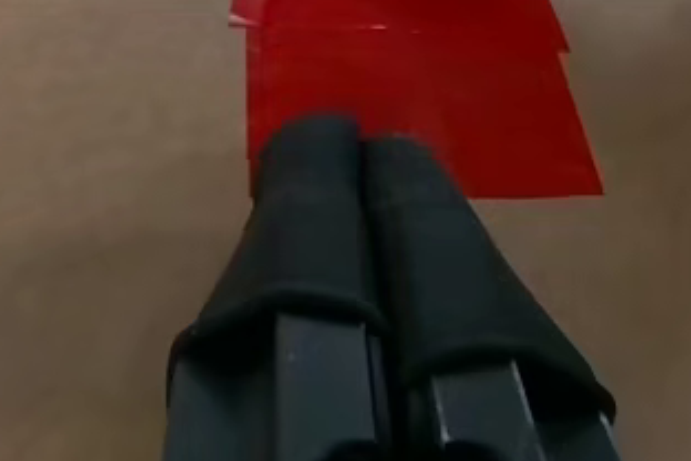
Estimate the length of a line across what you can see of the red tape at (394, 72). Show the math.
True size: about 4.7 cm
Edges: (246, 71), (565, 74)
Apparent size = sqrt((565 - 246)^2 + (74 - 71)^2) = 319 px
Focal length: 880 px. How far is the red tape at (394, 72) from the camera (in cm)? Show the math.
Distance = focal length * true size / apparent size = 880 * 4.7 / 319 = 13.0 cm
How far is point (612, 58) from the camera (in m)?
0.131
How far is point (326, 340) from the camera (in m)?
0.063
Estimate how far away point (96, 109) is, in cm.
11.9
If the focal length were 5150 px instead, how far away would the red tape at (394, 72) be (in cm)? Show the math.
Distance = focal length * true size / apparent size = 5150 * 4.7 / 319 = 75.9 cm
